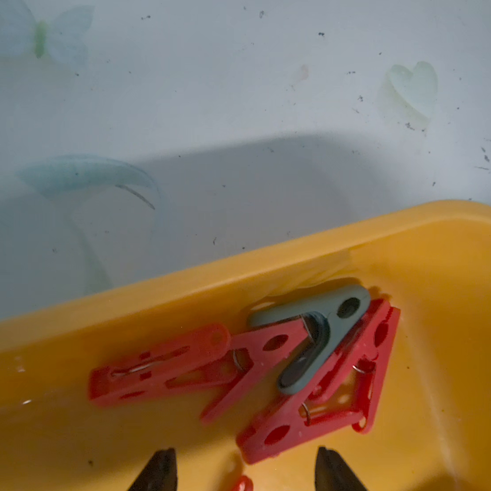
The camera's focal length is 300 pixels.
So how long's the red clothespin at (144, 378)?

0.055 m.

With the gripper opened to 0.009 m, will the red clothespin at (144, 378) fit between the fingers?

No.

Depth estimate for the red clothespin at (144, 378), please.

0.114 m.

